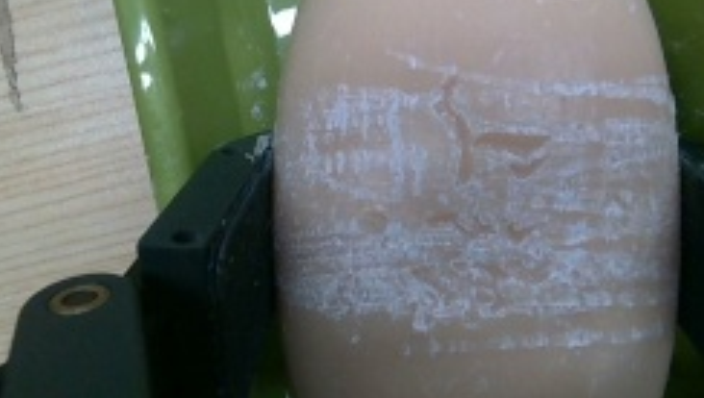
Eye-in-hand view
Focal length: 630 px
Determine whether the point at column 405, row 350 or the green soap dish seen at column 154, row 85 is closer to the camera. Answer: It's the point at column 405, row 350.
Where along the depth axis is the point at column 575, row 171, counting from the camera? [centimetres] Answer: The point at column 575, row 171 sits about 7.2 centimetres away.
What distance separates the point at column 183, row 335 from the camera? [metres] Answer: 0.073 metres from the camera.
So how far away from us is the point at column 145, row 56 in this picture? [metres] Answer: 0.098 metres from the camera.
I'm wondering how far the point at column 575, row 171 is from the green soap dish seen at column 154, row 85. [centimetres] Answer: That's roughly 6.5 centimetres.
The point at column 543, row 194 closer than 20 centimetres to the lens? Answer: Yes.
